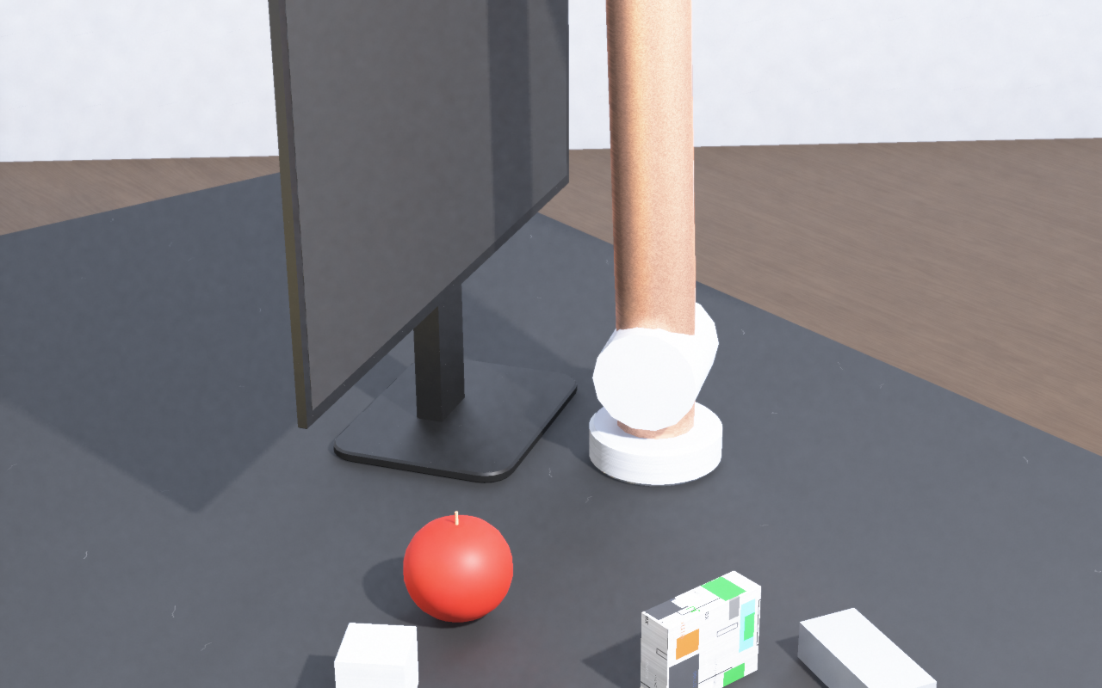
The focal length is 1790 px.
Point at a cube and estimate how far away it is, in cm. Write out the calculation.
Location: (377, 657)
Endpoints: (337, 655), (417, 655)
Size in the image = 417 - 337 = 80 px
Real size ≈ 5.5 cm
Depth = focal length × real size / size in the image = 1790 × 5.5 / 80 = 123.1 cm
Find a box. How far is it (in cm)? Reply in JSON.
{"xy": [702, 635], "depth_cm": 122.8}
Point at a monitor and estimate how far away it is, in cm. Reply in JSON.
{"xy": [416, 212], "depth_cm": 148.1}
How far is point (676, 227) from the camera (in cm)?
146.7
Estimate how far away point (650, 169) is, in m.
1.443
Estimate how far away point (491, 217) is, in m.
1.651
